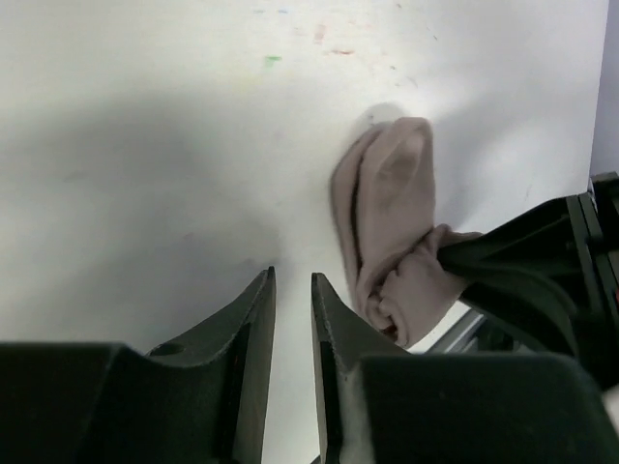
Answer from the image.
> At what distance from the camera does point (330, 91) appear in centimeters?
~18 centimeters
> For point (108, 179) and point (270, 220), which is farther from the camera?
Point (270, 220)
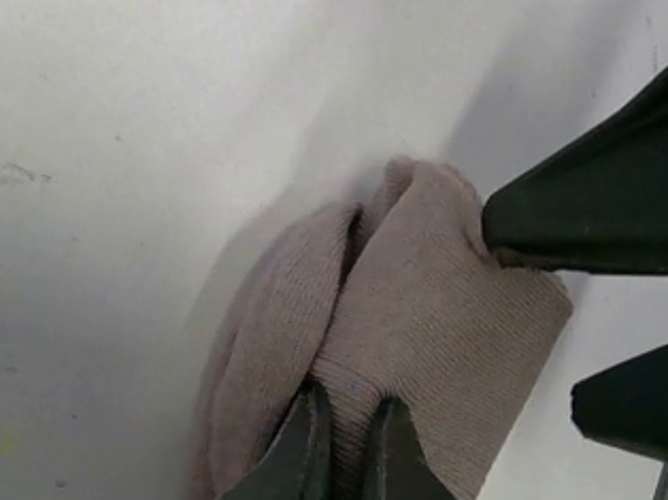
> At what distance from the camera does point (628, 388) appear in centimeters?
~18 centimeters
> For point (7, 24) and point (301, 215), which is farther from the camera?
Point (301, 215)
